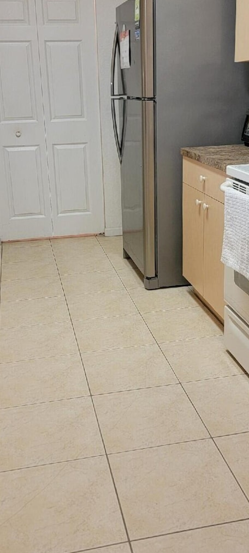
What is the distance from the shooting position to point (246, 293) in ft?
7.30

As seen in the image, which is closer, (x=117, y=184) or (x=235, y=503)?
(x=235, y=503)

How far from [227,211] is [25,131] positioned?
2.59 meters

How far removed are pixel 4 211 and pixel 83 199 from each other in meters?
0.65

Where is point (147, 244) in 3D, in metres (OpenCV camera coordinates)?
(0.14, -0.19, 3.28)

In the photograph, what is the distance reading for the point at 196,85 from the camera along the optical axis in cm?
301

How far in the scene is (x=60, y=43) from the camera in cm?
415

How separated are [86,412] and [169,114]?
1713 millimetres

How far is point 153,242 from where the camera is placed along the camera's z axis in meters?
3.29

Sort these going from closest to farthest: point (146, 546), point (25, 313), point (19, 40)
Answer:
point (146, 546) → point (25, 313) → point (19, 40)

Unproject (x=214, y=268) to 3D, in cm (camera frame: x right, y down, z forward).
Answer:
(45, -4, 274)

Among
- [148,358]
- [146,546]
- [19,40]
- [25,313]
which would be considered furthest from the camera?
[19,40]

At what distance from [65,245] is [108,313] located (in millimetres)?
1470

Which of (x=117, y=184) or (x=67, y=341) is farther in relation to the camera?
(x=117, y=184)

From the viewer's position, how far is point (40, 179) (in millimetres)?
4458

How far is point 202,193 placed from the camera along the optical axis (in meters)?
2.77

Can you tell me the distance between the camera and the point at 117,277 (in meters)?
3.64

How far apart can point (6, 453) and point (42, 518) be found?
0.35 m

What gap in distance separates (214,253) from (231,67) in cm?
111

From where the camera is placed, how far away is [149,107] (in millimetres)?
3007

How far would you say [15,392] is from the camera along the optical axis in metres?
2.34

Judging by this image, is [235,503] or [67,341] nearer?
[235,503]

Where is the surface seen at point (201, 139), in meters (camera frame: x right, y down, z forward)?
(0.44, -0.79, 3.13)
